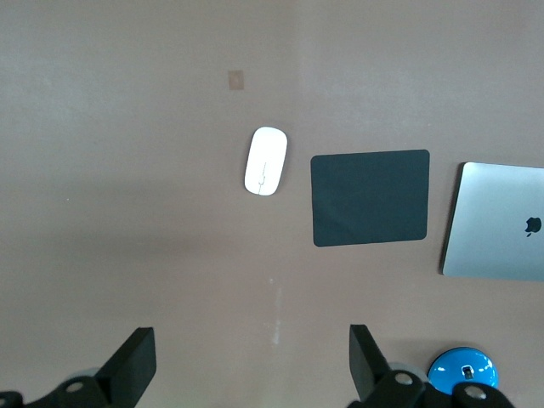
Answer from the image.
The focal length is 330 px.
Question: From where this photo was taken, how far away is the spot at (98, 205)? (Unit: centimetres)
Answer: Looks like 56.7 centimetres.

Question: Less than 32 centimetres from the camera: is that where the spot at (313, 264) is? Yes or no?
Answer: No.

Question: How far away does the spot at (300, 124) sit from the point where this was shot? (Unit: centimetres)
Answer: The camera is 55.4 centimetres from the spot at (300, 124).

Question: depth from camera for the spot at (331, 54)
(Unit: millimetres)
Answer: Roughly 532 millimetres.

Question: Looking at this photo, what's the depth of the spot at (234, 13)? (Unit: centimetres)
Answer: Maybe 51.3 centimetres.

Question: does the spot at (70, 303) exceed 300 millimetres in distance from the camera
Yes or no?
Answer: Yes.

